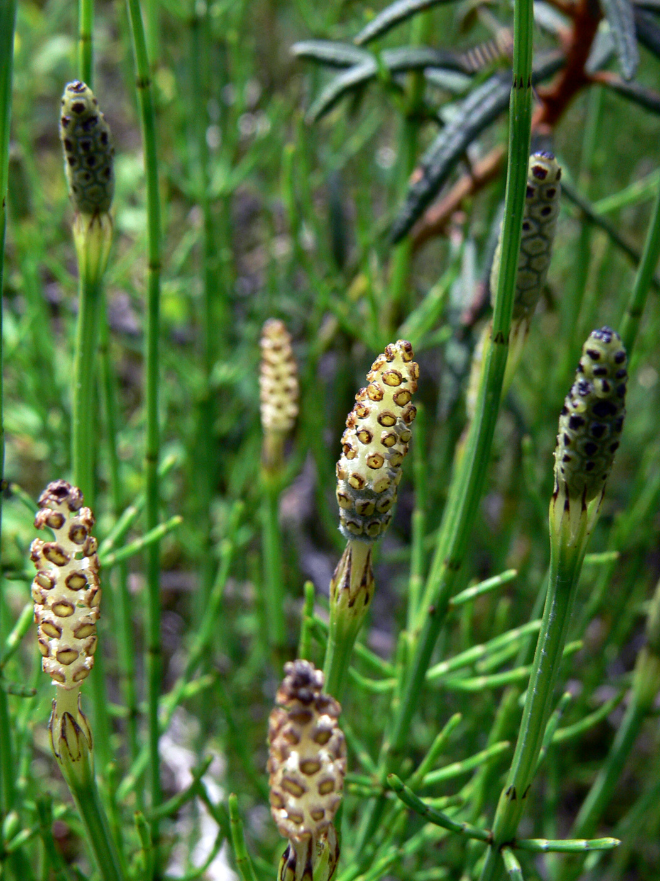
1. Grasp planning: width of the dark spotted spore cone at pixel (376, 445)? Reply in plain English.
Looks like 7 millimetres.
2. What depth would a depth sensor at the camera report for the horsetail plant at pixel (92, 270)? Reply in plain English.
Around 186 millimetres.
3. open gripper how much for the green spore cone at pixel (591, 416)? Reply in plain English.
Just about 7 millimetres.
